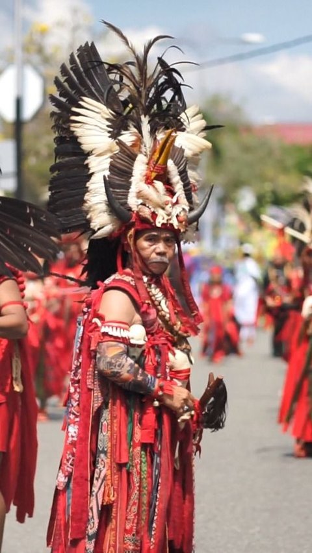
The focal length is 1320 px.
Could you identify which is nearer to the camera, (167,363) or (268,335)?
(167,363)

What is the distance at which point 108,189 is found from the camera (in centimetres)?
541

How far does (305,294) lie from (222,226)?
1594 inches

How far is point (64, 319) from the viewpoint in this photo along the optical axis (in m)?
14.5

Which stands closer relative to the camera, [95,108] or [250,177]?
[95,108]

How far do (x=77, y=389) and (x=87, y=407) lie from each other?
0.38ft

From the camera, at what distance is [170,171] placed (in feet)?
18.3

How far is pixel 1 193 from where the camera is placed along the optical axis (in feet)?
26.1

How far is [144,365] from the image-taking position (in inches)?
211

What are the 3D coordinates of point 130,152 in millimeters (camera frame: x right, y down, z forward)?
(-107, -517, 5520)

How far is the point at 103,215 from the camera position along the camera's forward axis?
5500mm

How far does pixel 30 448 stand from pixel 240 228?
3278 cm

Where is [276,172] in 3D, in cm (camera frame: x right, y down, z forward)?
(601, -520, 6588)

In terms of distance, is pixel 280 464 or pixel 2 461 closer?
pixel 2 461

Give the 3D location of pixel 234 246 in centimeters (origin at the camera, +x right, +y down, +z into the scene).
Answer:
(226, -86, 3775)

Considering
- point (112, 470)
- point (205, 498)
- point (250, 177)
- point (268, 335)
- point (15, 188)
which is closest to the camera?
point (112, 470)

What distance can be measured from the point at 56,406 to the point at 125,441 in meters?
9.62

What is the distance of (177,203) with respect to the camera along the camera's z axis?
18.1 ft

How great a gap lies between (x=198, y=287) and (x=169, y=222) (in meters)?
22.7

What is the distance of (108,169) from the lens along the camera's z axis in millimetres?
5547

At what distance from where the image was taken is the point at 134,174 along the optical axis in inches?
216

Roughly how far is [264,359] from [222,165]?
4211 cm

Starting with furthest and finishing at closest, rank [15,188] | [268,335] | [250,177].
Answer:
[250,177], [268,335], [15,188]
